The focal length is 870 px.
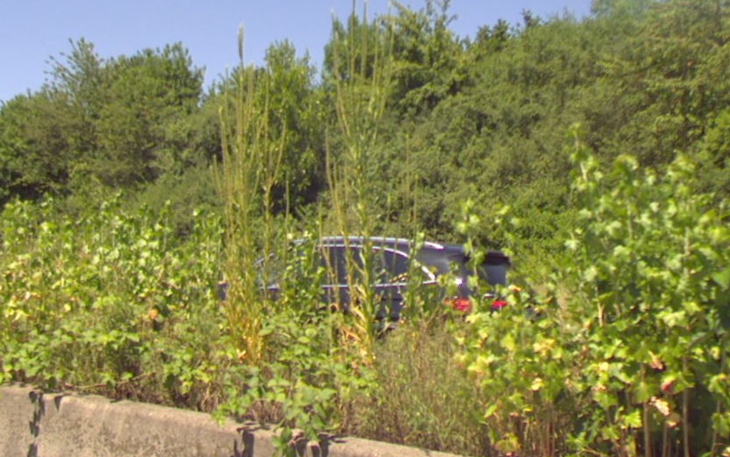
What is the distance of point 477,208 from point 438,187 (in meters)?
26.2

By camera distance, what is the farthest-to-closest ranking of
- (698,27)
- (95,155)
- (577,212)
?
(95,155)
(698,27)
(577,212)

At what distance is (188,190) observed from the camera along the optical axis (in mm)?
36027

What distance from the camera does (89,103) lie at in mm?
43345

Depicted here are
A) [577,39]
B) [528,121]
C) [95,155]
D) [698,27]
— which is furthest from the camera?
[95,155]

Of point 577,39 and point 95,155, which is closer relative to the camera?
point 577,39

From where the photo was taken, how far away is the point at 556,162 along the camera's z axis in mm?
27469

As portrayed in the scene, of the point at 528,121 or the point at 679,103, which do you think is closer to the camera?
the point at 679,103

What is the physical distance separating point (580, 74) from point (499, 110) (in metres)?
2.92

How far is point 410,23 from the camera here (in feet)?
11.6

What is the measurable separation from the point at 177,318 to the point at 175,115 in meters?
38.6

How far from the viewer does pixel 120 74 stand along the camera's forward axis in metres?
41.5

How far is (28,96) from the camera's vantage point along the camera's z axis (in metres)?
43.9

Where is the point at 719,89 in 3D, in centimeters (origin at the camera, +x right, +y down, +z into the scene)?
(1016, -390, 2654)

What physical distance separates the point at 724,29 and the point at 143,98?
85.0 ft

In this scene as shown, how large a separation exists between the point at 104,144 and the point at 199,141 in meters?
5.65

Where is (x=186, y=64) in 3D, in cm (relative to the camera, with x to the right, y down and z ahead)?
(-928, -824, 4442)

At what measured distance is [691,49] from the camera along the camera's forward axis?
2633 cm

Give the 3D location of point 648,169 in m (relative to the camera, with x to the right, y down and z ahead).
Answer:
(0.77, -0.16, 2.52)

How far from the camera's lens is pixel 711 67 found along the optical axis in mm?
30337

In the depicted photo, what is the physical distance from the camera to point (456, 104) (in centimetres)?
3056

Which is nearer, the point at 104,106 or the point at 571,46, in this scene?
the point at 571,46

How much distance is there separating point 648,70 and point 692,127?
2.19 metres
